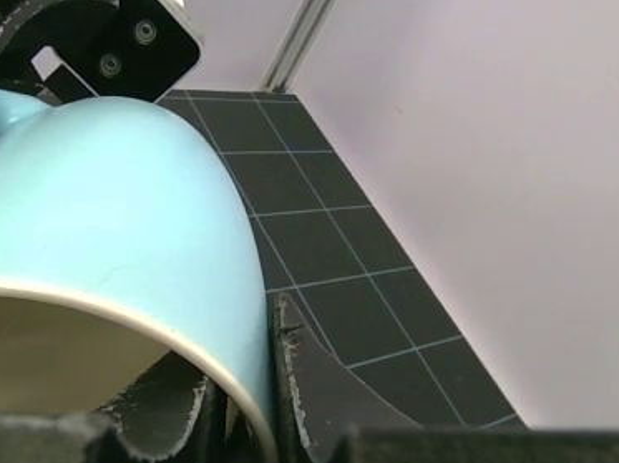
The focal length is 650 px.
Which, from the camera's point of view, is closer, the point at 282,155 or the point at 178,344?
the point at 178,344

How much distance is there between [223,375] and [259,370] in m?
0.01

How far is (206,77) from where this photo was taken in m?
0.93

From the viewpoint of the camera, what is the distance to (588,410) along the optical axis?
0.69 meters

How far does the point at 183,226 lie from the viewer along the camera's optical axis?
0.12 metres

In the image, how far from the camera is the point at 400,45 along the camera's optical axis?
2.735 feet

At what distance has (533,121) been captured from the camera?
70.9cm

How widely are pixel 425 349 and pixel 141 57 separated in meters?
0.57

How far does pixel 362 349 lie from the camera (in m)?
0.69

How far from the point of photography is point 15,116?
0.14 m

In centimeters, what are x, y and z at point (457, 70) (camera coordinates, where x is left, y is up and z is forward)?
(-17.1, 18.8, 77.4)

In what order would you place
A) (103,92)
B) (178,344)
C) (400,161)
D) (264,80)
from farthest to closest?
(264,80) → (400,161) → (103,92) → (178,344)

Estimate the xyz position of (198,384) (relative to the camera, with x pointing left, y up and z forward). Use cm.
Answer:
(1.6, -2.3, 9.5)

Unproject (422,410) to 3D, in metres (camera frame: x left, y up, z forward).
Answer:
(-0.115, -0.183, 0.673)

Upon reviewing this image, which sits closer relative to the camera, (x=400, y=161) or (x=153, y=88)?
(x=153, y=88)

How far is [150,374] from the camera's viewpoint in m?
0.10

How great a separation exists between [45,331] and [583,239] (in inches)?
24.93

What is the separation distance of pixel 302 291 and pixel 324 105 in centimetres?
34.6

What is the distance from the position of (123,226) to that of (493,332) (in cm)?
71.3

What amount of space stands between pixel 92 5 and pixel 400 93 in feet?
2.28

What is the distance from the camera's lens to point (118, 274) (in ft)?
0.32

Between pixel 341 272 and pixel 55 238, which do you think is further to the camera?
pixel 341 272

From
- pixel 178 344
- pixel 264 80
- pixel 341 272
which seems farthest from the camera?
pixel 264 80
